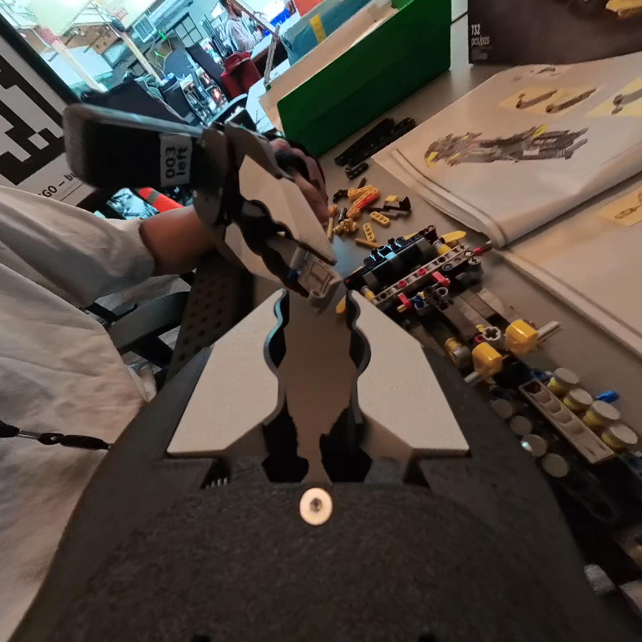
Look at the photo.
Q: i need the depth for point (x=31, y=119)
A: approximately 460 millimeters
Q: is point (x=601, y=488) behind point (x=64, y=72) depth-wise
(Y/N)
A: N
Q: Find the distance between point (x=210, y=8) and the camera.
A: approximately 3771 millimeters
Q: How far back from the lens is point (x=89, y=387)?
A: approximately 310 millimeters
